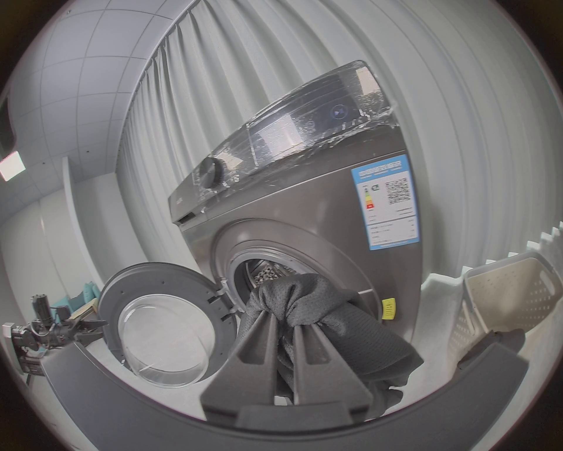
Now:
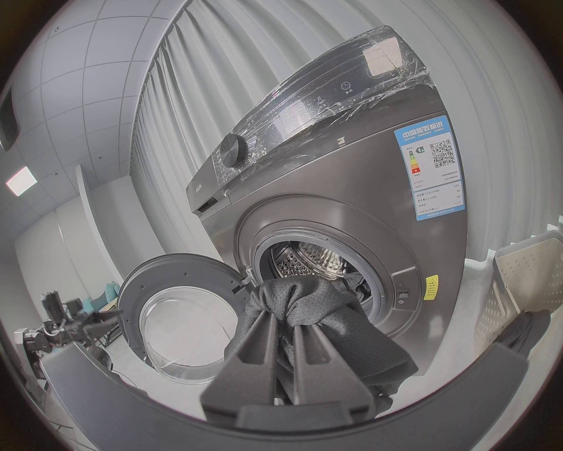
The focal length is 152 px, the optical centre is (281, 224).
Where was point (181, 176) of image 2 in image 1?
[166, 181]
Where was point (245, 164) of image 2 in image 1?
[221, 187]
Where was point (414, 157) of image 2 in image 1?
[369, 194]
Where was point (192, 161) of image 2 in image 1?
[177, 168]
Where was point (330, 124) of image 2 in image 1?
[294, 160]
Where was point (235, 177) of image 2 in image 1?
[211, 196]
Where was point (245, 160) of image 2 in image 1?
[220, 183]
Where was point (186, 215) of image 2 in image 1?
[168, 222]
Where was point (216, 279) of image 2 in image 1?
[192, 290]
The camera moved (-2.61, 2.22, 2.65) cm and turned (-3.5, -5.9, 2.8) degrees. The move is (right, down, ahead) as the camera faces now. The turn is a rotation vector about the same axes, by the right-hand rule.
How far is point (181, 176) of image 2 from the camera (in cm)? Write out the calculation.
In image 1: (166, 181)
Lens distortion: too large to triangulate
Depth ≈ 136.1 cm
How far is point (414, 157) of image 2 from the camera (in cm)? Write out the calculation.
In image 1: (369, 194)
Lens distortion: too large to triangulate
Depth ≈ 12.8 cm
